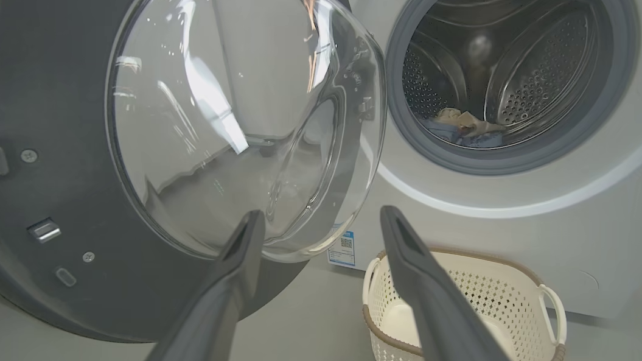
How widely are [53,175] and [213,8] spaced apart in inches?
5.99

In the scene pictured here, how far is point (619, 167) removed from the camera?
1.401 ft

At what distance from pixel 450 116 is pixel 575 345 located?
499 mm

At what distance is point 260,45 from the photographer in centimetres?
23.1

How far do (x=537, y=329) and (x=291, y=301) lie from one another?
1.520 feet

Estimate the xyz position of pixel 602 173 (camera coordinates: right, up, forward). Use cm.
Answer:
(43.1, 1.1, 44.3)

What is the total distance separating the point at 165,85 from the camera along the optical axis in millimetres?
198

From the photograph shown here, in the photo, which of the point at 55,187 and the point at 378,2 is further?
the point at 378,2

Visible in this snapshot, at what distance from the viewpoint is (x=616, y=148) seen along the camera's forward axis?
0.423 m

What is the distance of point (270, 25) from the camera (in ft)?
0.768

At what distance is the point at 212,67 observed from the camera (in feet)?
0.703

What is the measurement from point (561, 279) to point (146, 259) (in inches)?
26.22

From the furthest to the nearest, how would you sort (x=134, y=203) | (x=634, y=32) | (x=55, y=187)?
(x=634, y=32)
(x=134, y=203)
(x=55, y=187)

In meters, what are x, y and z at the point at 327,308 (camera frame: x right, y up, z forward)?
(0.014, -0.281, 0.649)

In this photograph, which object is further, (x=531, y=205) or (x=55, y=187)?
(x=531, y=205)

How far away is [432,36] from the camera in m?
0.748

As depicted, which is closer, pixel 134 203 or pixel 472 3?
pixel 134 203

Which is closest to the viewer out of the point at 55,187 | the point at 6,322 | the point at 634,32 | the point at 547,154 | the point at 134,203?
the point at 55,187

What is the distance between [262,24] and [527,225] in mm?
527

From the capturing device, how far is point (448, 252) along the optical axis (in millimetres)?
576

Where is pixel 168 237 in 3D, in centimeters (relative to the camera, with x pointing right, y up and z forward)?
(-12.2, -4.6, 23.6)

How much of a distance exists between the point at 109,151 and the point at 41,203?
47mm

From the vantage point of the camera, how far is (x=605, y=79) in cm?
39.2
